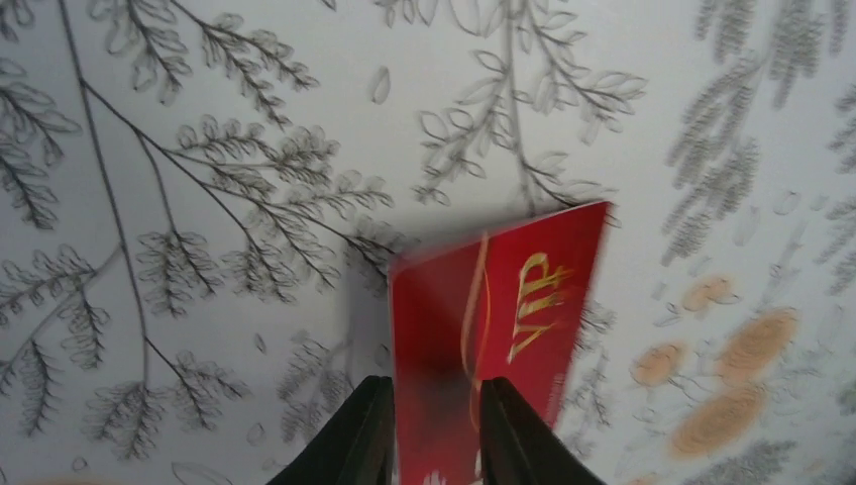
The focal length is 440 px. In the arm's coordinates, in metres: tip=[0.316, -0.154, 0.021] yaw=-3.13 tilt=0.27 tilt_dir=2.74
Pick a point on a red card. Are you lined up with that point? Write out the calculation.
Red card: at (489, 293)
Where the gripper would land: (433, 384)
Offset right in the picture ≈ 0.013 m
Offset up in the picture ≈ 0.022 m
Picture right, in the arm's axes = (cos(yaw), sin(yaw)) = (cos(-3.13), sin(-3.13)) = (-1.000, -0.012)
Picture up, in the arm's axes = (-sin(yaw), cos(yaw)) = (0.012, -1.000)
Move = offset right · picture right + offset up · picture up = 0.013 · (-1.000, -0.012) + 0.022 · (0.012, -1.000) = (-0.013, -0.022) m
Target = tip + move = (0.316, -0.154) + (-0.013, -0.022) = (0.303, -0.176) m
Length of the move = √((-0.013)² + (-0.022)²) = 0.026 m
Lined up (within 0.02 m)? 0.026 ≥ 0.02, so no
